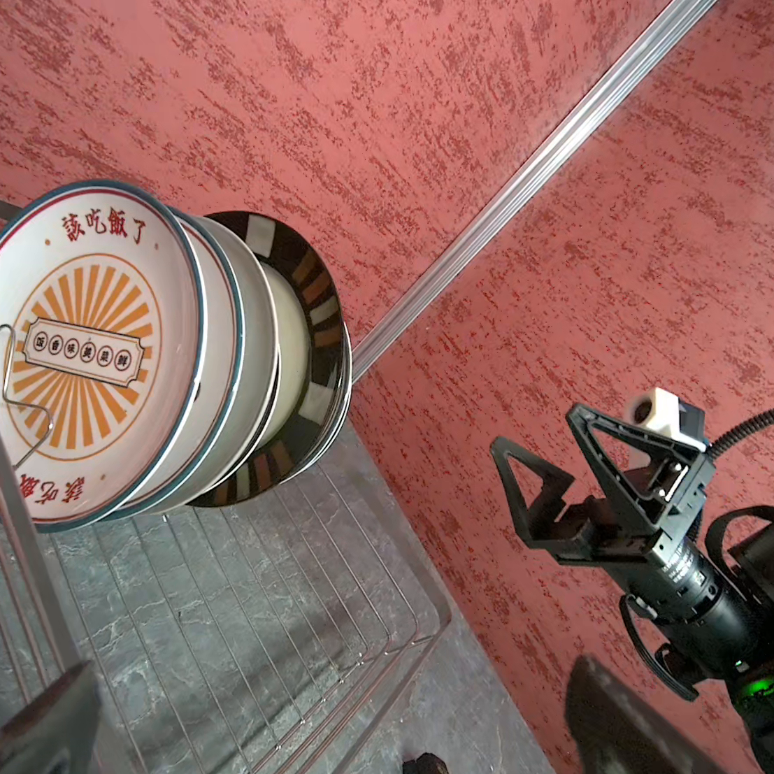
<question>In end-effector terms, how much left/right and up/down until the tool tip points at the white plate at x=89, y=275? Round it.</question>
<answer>6 inches to the left, 1 inch up</answer>
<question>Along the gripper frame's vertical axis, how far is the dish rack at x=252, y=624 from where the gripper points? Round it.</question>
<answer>9 inches down</answer>
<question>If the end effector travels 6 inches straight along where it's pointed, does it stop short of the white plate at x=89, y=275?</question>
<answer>yes</answer>
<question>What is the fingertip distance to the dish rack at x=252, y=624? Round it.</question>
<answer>13 inches</answer>
